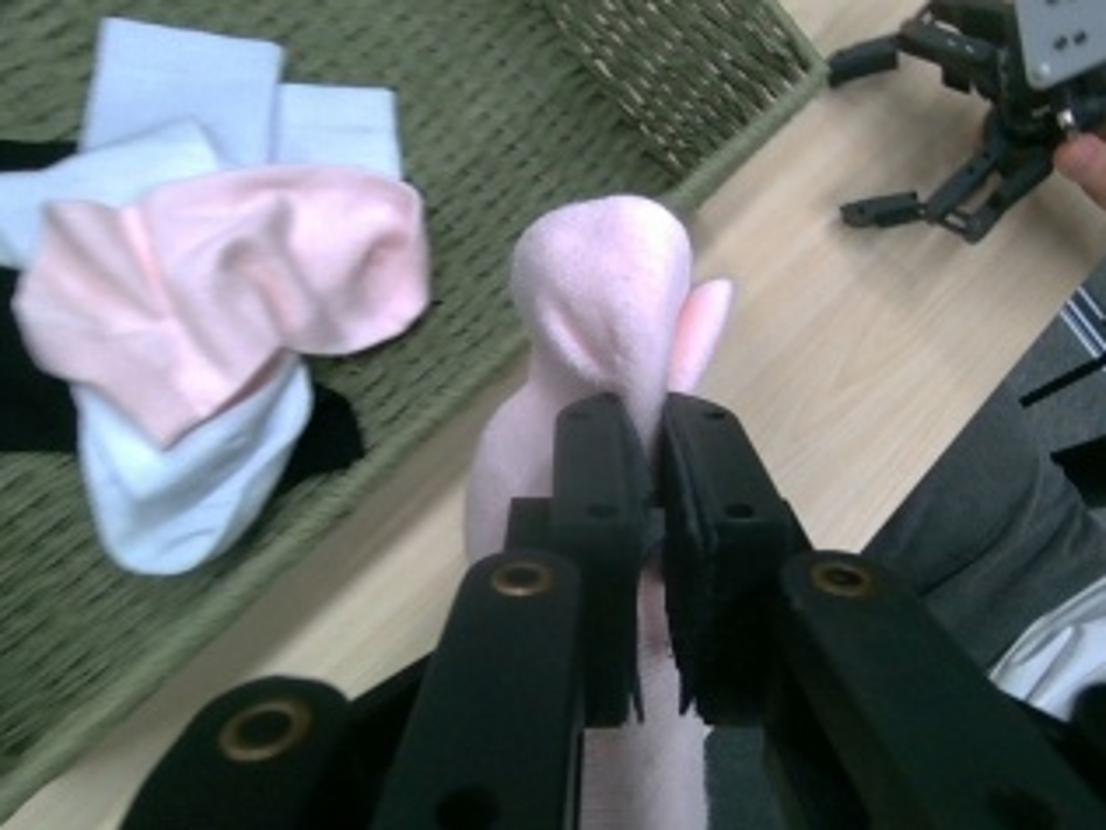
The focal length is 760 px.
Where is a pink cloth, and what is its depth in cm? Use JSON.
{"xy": [260, 260], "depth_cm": 28.4}
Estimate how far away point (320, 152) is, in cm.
32.6
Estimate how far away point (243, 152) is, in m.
0.31
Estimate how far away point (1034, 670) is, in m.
0.47
